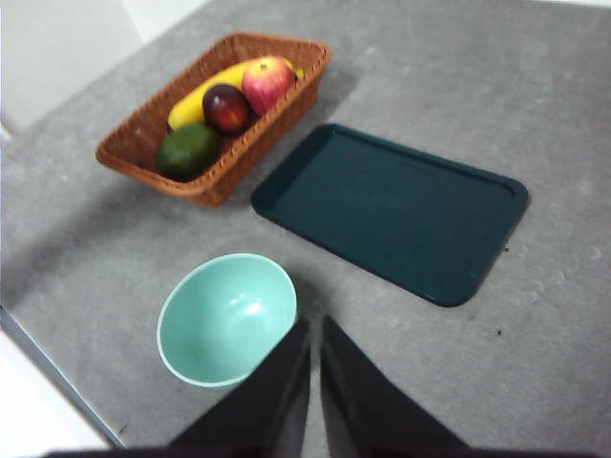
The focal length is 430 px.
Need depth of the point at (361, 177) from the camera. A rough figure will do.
49 centimetres from the camera.

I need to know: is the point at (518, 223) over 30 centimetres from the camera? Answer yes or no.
yes

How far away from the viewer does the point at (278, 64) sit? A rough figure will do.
Roughly 54 centimetres.

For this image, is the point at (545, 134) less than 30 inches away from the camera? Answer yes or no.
yes

